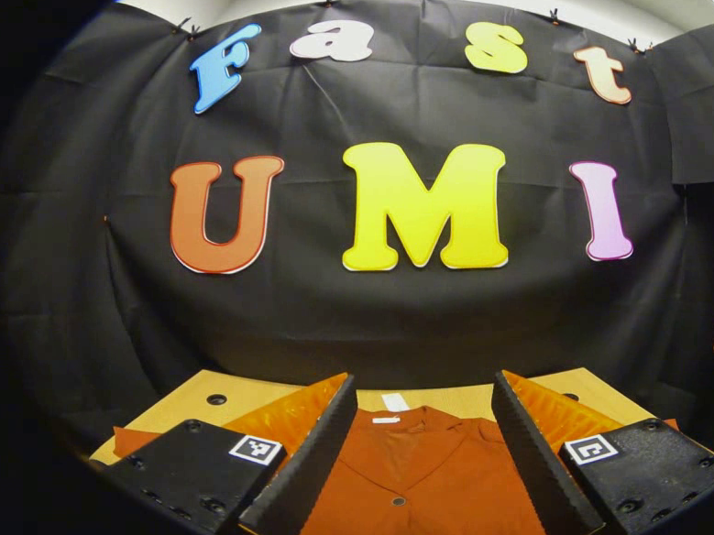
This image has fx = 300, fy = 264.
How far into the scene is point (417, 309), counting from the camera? Around 60.7 centimetres
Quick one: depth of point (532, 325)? Around 59.0 centimetres
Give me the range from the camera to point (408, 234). Around 59.8 centimetres
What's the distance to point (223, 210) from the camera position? Around 64.1 centimetres
